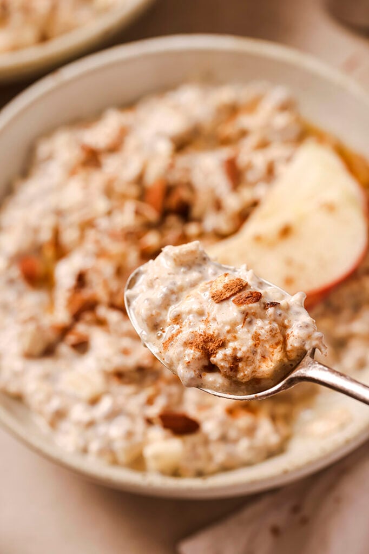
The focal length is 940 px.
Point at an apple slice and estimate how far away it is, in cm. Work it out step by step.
Pixel: (304, 226)
Edge pixels: (264, 278), (347, 170)
Apparent span = √((347 - 264)² + (278 - 170)²) = 136 px
True span ≈ 4.9 cm
Distance from the camera = focal length × true span / apparent span = 940 × 4.9 / 136 = 33.9 cm
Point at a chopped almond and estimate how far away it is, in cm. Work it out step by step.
Pixel: (178, 422)
Edge pixels: (159, 416), (198, 429)
Apparent span = √((198 - 159)² + (429 - 416)²) = 41 px
True span ≈ 1.4 cm
Distance from the camera = focal length × true span / apparent span = 940 × 1.4 / 41 = 32.1 cm
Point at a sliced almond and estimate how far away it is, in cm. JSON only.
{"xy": [225, 287], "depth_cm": 24.6}
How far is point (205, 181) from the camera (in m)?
0.367
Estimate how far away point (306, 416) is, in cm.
32.7
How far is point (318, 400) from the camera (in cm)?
33.0
